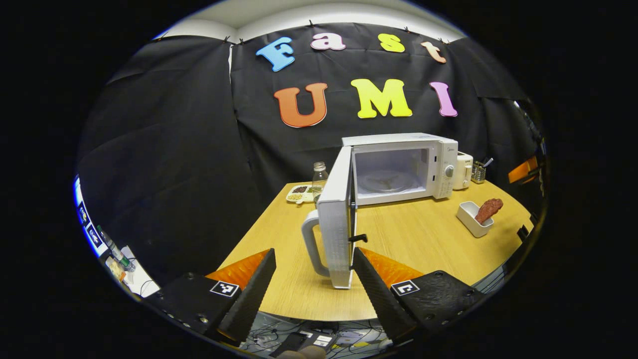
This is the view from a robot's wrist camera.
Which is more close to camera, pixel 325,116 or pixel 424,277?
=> pixel 424,277
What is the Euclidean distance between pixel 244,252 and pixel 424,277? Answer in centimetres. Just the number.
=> 42.8
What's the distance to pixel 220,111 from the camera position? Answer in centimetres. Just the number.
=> 67.4
